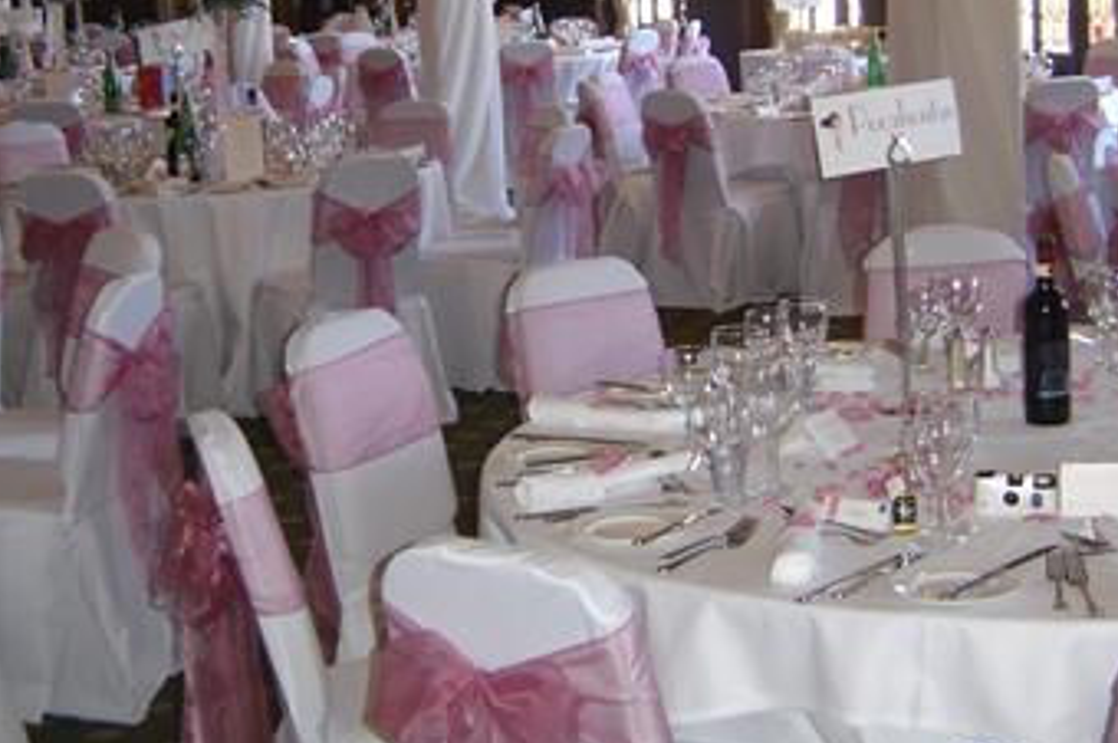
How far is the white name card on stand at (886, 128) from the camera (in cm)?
385.9
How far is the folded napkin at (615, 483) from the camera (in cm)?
372.9
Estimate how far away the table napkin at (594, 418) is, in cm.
415.6
